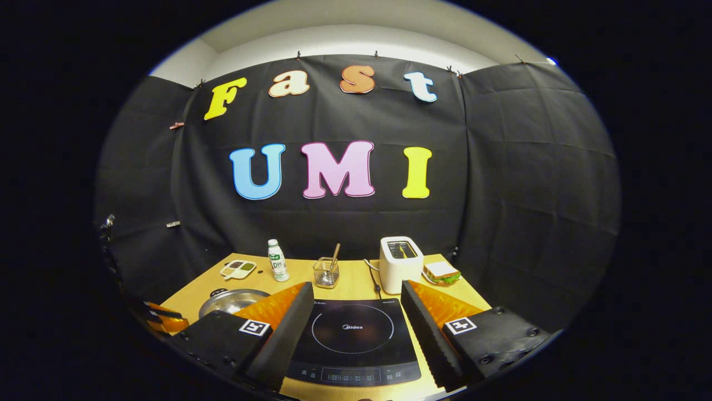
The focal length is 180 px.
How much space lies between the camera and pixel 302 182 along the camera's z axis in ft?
2.975

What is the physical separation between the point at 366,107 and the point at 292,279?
105.6 centimetres

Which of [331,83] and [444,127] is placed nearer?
[331,83]

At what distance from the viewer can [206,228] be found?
81.8 centimetres

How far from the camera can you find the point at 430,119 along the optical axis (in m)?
0.925

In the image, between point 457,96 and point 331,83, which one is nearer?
point 331,83

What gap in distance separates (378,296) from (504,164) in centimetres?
99.0

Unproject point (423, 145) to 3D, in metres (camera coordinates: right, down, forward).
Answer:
(0.394, -0.410, 0.948)

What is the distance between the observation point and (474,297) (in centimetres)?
44.6

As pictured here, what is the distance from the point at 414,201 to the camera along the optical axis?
1002mm

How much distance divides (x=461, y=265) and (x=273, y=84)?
179.0cm

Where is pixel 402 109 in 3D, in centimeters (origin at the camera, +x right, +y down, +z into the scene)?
(27.2, -65.2, 89.5)

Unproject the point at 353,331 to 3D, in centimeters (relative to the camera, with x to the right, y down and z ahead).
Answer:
(-0.8, 35.7, 34.7)

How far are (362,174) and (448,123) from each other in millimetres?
702

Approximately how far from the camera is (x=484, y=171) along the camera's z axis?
87.8 centimetres

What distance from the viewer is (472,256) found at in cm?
93.3

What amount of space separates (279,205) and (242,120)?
634 mm

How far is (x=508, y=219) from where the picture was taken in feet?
2.329

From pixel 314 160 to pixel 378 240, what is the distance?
62.0 cm

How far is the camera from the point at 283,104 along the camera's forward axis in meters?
0.800

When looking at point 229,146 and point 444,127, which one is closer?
point 229,146
